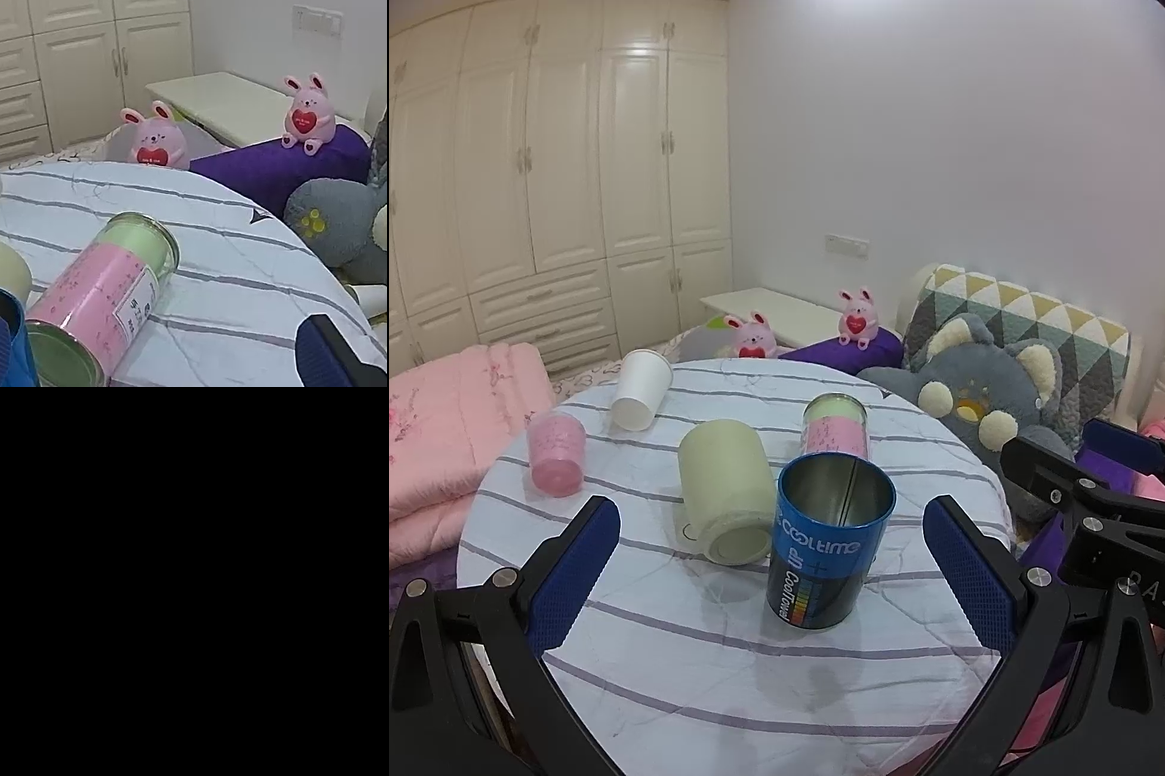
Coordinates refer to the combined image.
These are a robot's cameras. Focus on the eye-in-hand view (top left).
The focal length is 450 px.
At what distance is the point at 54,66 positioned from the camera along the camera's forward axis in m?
1.962

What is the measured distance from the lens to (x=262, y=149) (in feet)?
3.080

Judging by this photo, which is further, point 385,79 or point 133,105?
point 133,105

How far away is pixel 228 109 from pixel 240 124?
15.6 centimetres

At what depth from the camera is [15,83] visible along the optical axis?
190.3cm

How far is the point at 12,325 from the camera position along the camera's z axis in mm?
194

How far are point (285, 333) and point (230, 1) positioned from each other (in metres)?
1.755

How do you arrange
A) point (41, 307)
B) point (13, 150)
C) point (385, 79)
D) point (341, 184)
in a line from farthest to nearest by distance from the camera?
point (13, 150) > point (385, 79) > point (341, 184) > point (41, 307)

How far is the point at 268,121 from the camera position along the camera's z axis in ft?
4.667

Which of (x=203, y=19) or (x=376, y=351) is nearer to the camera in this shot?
(x=376, y=351)

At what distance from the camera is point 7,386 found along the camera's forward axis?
174 mm

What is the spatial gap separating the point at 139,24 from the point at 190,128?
2.892 feet

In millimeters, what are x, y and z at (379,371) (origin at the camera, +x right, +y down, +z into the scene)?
(42, 39, 89)

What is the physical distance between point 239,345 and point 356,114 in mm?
1190

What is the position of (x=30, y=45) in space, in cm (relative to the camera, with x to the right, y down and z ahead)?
(-72.0, -67.7, 186.9)

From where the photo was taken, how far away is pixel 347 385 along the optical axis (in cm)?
8.6

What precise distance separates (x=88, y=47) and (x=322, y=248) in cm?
158.6

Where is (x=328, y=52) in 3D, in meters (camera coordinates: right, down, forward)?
(0.442, -0.455, 1.373)

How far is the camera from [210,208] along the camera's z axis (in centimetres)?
47.1

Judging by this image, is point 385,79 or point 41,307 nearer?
point 41,307

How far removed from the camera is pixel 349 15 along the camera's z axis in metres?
1.235

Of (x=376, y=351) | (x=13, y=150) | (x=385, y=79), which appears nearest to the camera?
(x=376, y=351)

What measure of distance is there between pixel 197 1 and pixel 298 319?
200.8 centimetres
